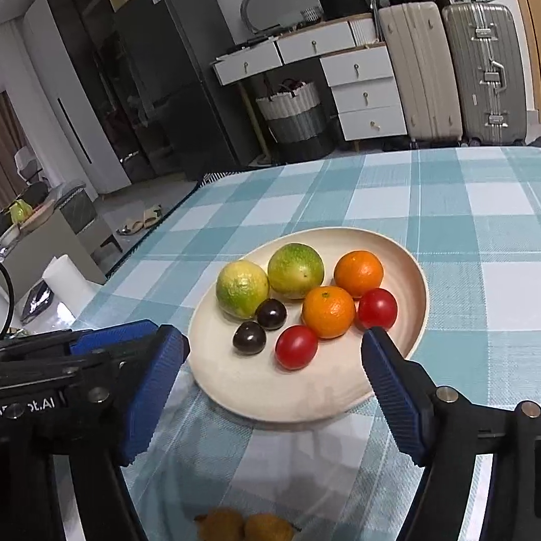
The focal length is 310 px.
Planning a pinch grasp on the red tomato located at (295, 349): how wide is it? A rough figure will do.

The red tomato located at (295, 349): about 33 mm.

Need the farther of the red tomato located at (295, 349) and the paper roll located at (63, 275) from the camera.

The paper roll, by depth.

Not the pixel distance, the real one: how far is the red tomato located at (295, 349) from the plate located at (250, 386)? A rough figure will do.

About 48 mm apart.

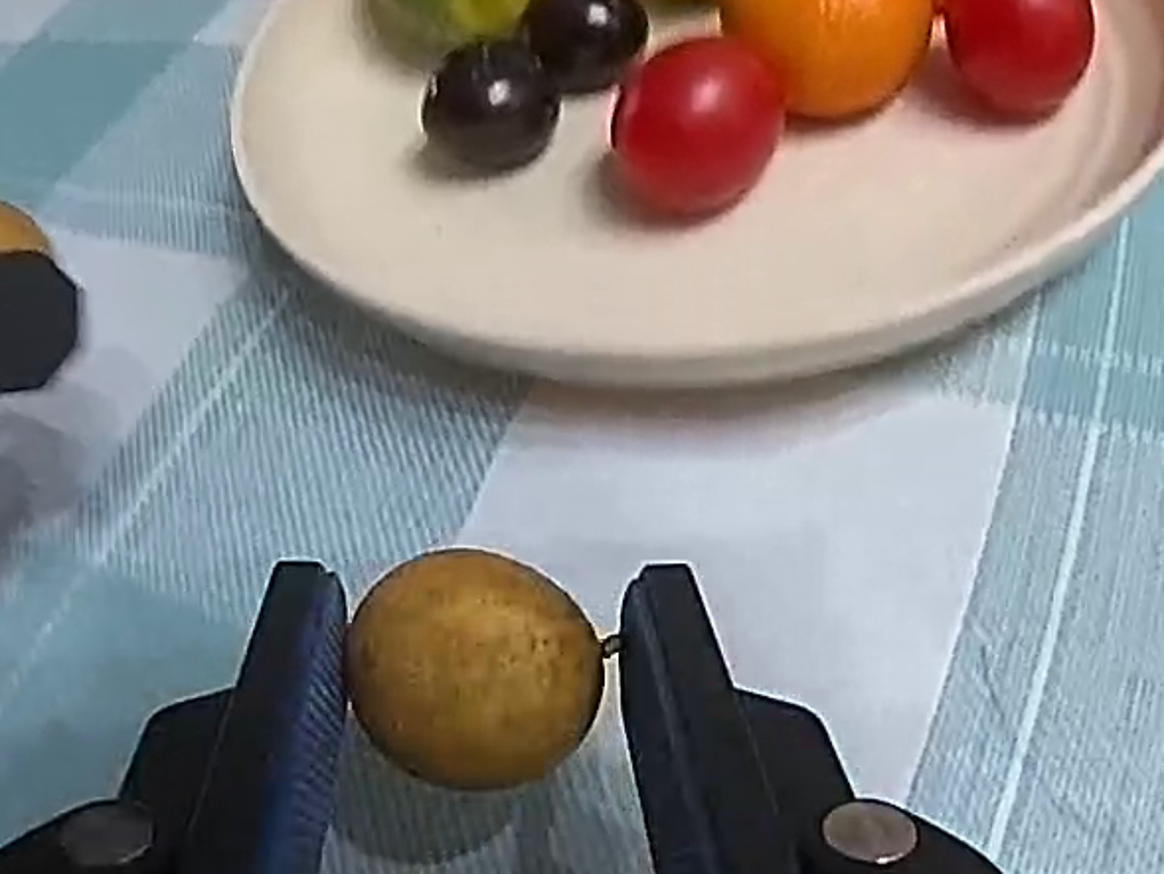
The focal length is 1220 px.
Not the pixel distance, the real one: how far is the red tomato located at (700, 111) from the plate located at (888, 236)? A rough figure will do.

About 38 mm apart.

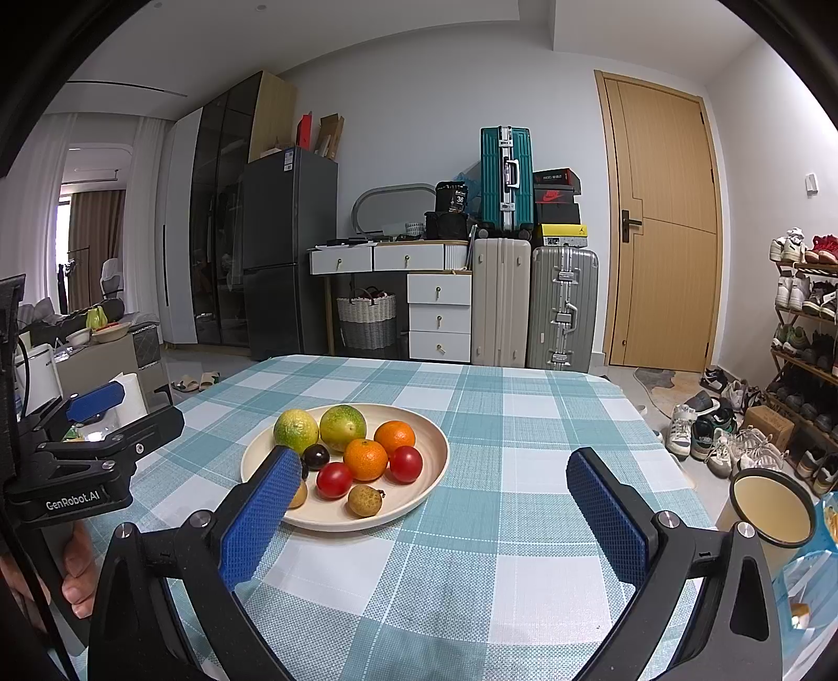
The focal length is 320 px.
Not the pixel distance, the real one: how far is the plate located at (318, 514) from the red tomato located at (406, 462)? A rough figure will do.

About 86 mm apart.

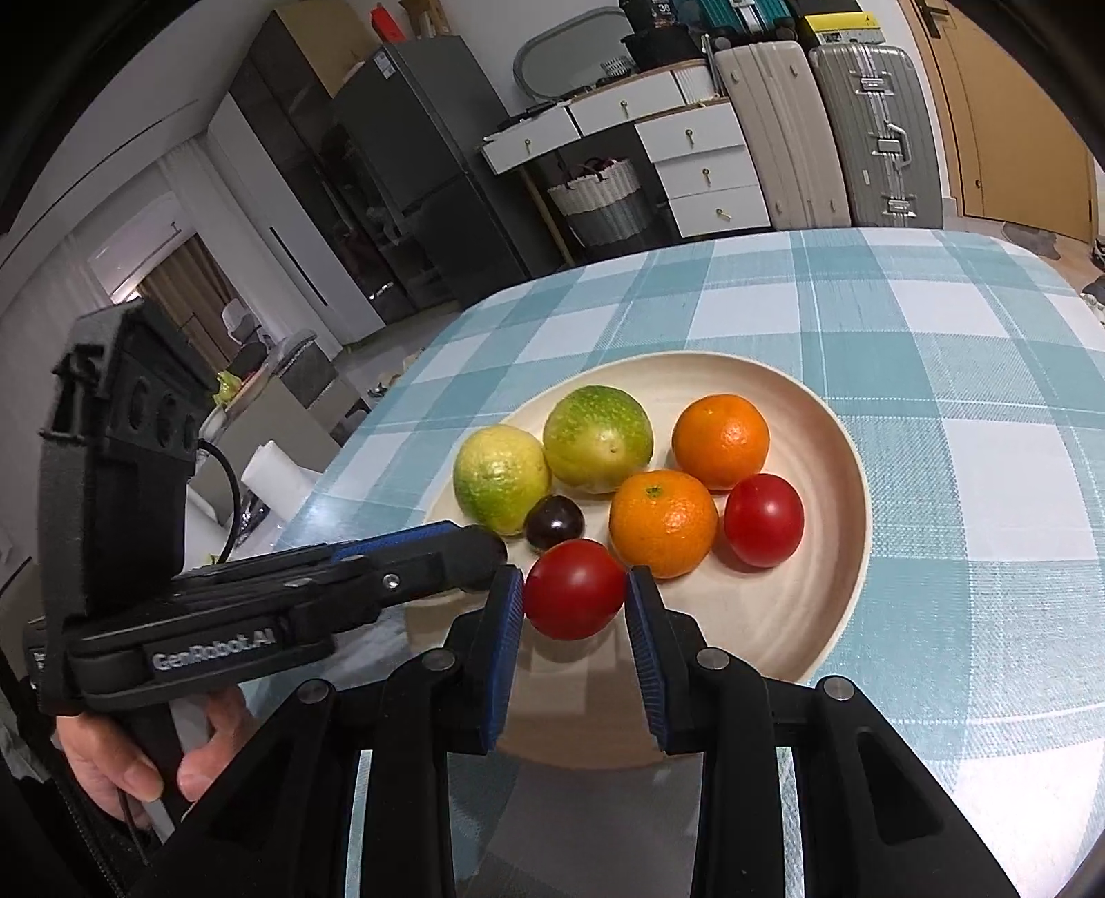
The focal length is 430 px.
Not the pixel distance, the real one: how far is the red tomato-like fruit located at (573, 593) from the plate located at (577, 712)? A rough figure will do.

About 56 mm apart.

